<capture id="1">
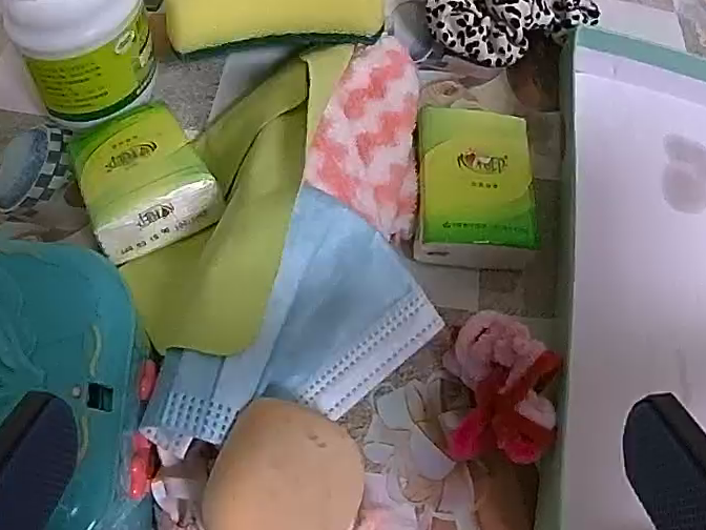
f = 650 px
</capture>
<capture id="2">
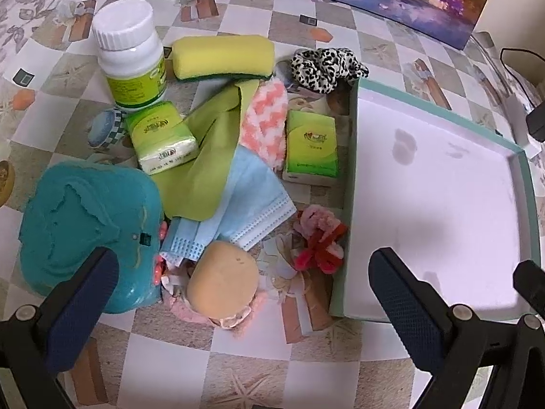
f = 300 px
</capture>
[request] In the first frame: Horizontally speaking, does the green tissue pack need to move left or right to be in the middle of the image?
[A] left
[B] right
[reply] B
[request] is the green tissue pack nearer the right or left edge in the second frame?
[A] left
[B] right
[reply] A
